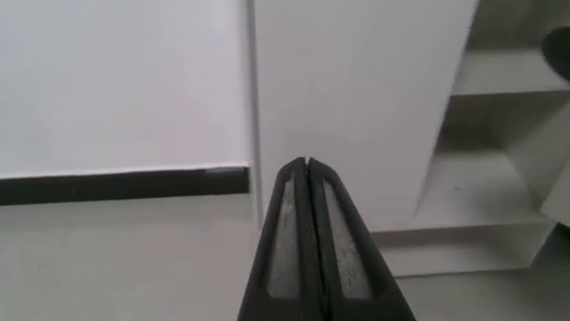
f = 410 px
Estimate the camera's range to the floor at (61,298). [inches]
Around 29.3 inches.
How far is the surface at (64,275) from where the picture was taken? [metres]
Around 0.784 metres.
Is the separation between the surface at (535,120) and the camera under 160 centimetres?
Yes.
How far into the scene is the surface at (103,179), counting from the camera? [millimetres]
Around 897 millimetres.
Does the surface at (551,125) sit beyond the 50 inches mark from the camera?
No.
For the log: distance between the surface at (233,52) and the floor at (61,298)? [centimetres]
Around 56.8 centimetres.
